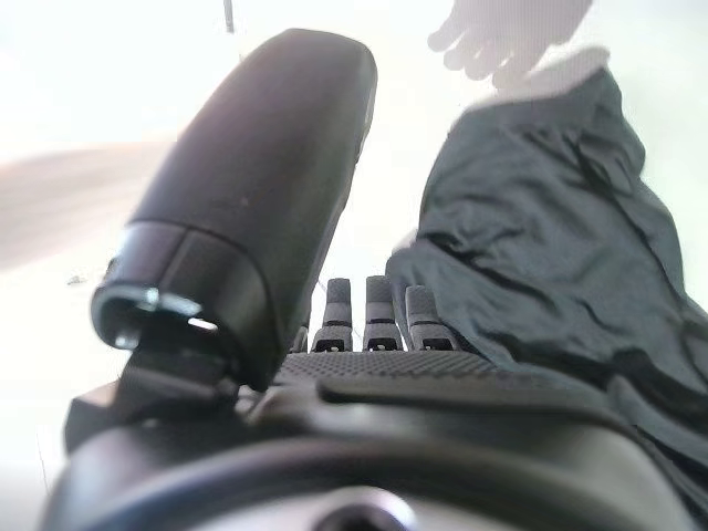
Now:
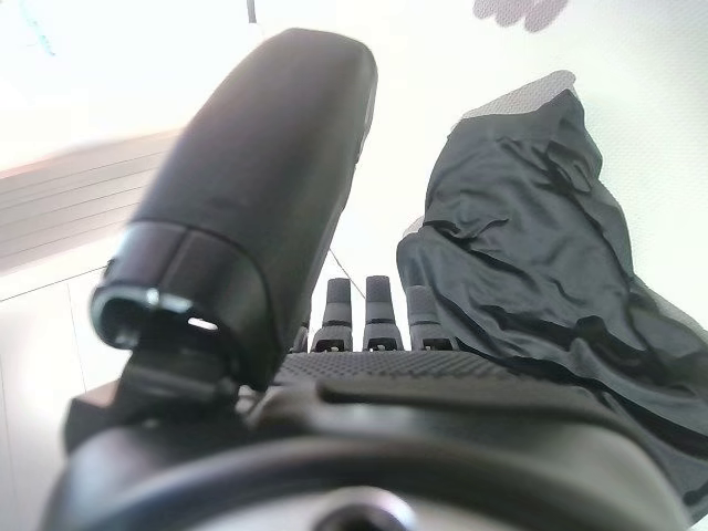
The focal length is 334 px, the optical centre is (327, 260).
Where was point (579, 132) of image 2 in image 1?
[616, 119]
